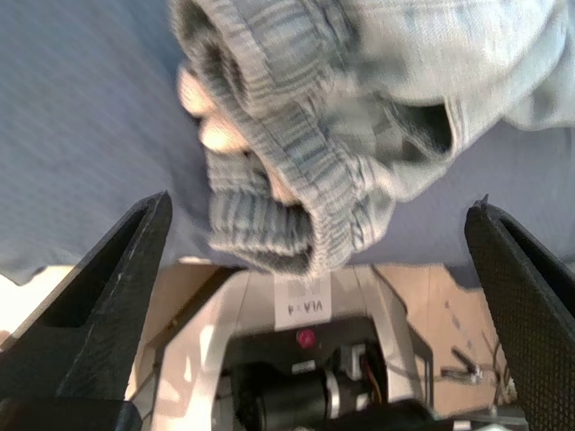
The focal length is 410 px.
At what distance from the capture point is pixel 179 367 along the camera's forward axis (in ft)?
1.940

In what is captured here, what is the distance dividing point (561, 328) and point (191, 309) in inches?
22.84

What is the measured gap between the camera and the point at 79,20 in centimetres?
22.1

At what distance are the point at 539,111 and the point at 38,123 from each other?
35.1cm

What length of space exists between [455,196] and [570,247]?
20.0cm

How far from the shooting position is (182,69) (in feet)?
0.799

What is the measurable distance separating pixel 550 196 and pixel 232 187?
33.1cm

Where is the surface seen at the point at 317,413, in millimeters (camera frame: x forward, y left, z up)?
(718, -52, -347)

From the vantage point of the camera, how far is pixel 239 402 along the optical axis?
26.02 inches

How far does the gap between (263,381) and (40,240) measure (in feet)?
1.640

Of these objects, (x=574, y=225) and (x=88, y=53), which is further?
(x=574, y=225)

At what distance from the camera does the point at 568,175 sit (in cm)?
40.8

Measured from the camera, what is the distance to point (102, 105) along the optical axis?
233 millimetres

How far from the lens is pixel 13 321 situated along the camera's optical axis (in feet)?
2.292

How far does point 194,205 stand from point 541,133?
0.320 meters

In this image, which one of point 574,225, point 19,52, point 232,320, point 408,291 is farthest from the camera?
point 408,291

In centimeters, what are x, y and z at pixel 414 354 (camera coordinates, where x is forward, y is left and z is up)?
(76.4, -23.5, -25.8)

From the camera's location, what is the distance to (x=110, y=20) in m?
0.226

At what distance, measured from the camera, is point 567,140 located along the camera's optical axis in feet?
1.300

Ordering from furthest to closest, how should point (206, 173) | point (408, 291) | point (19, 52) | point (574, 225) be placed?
point (408, 291), point (574, 225), point (206, 173), point (19, 52)

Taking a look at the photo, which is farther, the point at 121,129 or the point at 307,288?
the point at 307,288

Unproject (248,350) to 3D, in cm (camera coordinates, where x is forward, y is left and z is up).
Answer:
(63.0, 6.0, -20.7)

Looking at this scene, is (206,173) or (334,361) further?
(334,361)
